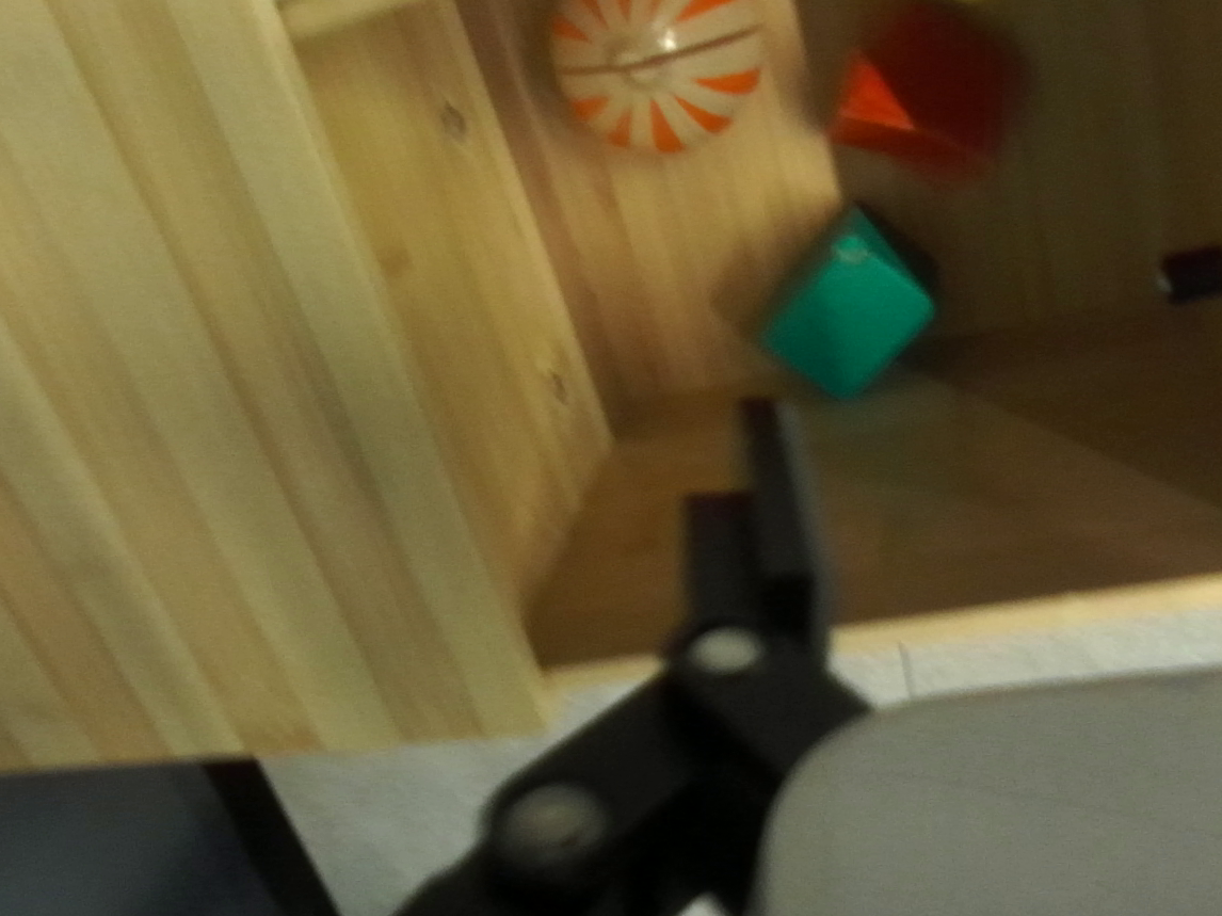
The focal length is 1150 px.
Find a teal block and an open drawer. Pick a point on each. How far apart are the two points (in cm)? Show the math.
Teal block: at (850, 307), depth ≈ 31.9 cm
Open drawer: at (1131, 505), depth ≈ 24.4 cm
Difference across the image ≈ 6.9 cm
Depth difference = 31.9 − 24.4 = 7.5 cm
Distance = √(difference across the image² + depth difference²) = √(6.9² + 7.5²) = 10.2 cm
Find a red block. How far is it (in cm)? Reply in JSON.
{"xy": [933, 90], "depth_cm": 30.3}
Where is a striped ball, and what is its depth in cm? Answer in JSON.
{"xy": [655, 42], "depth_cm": 28.2}
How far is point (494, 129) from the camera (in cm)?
30.7
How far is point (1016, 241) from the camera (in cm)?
33.3
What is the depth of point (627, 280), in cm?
35.6
